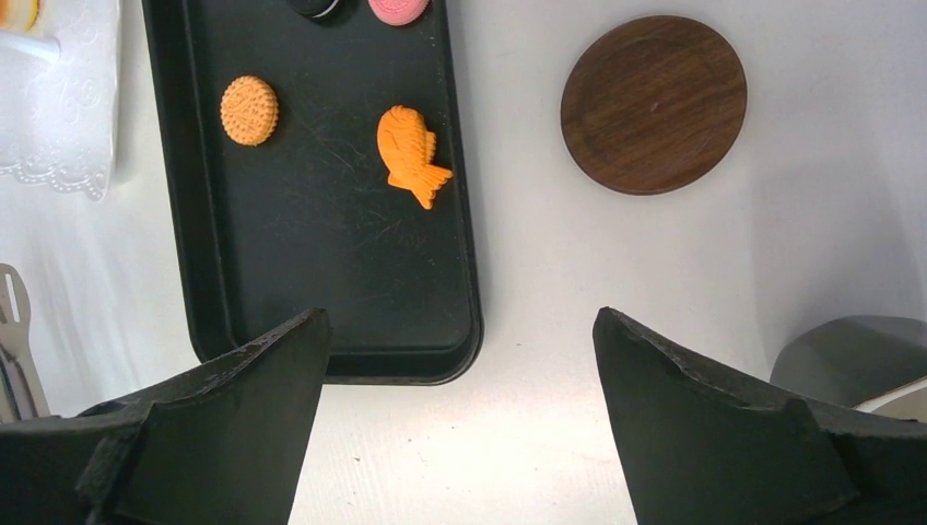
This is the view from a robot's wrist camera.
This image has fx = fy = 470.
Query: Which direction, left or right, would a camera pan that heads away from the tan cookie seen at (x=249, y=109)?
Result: Right
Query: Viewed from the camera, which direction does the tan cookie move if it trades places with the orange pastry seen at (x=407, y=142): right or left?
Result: Right
